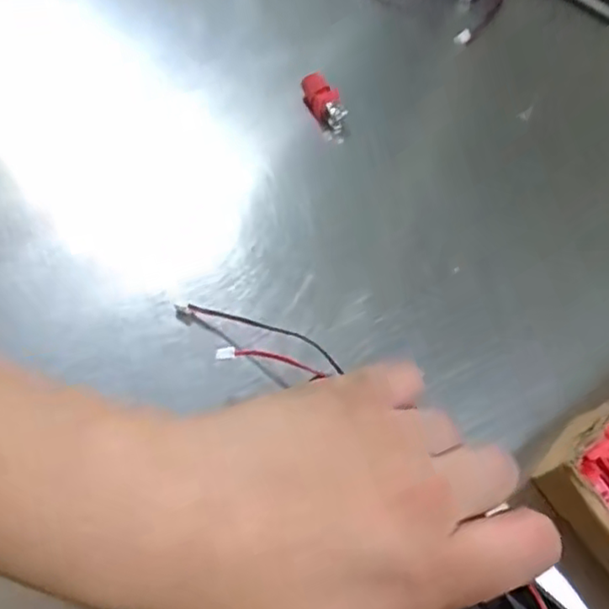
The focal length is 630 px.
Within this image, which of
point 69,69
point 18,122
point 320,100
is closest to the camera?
point 320,100

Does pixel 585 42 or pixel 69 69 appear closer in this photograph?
pixel 585 42

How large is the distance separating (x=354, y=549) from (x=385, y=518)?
0.01 m

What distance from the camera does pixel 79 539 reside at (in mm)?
185

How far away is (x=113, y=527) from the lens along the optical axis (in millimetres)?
183

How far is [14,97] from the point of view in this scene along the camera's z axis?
0.65 meters

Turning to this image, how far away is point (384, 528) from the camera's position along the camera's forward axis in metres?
0.20

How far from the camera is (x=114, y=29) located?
531mm

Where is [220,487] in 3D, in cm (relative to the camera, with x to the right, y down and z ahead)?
(-2.4, 5.2, 18.1)

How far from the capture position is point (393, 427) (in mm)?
219

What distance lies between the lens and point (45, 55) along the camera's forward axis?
579mm

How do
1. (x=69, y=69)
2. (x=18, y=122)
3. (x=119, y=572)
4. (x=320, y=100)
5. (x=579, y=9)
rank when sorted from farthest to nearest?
(x=18, y=122) > (x=69, y=69) > (x=579, y=9) > (x=320, y=100) > (x=119, y=572)

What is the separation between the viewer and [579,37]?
51.8cm

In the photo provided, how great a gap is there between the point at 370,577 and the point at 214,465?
6.0cm

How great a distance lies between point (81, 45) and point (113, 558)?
49.6 cm

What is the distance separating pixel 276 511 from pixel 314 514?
12mm

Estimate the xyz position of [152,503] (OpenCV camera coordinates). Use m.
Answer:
(-0.043, 0.056, 0.179)

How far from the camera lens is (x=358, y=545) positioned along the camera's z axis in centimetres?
19.1

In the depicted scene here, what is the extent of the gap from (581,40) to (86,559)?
20.93 inches

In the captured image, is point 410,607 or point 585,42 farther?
point 585,42

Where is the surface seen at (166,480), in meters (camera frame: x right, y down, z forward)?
(-0.039, 0.050, 0.180)

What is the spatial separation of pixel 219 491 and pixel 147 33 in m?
0.49

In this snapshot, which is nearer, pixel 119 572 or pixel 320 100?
pixel 119 572
